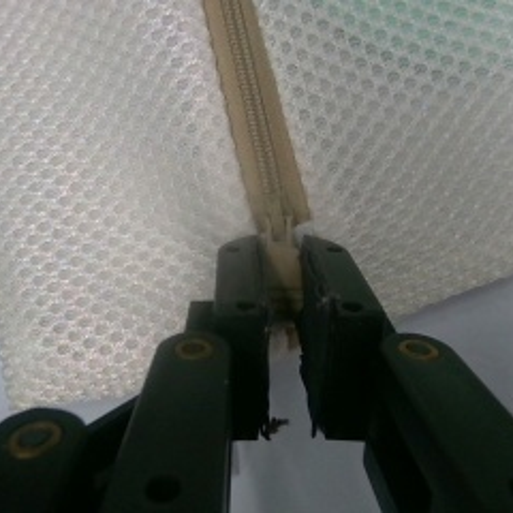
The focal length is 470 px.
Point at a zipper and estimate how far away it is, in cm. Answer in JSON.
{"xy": [274, 191], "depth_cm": 10.3}
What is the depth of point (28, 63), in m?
0.114
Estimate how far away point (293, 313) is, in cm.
9.7
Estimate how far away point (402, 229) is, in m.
0.111
